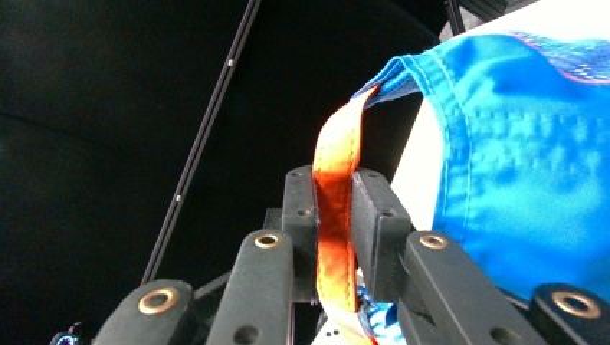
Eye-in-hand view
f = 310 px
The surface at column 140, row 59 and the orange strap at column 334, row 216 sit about 118.5 centimeters from each other.
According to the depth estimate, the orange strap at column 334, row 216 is 12.7 centimeters from the camera.
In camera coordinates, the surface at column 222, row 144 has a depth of 120.0 centimeters.
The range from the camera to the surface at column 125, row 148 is 109.6 centimeters.
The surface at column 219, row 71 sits 116.1 centimeters from the camera.
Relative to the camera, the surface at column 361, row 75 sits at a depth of 137.0 centimeters.
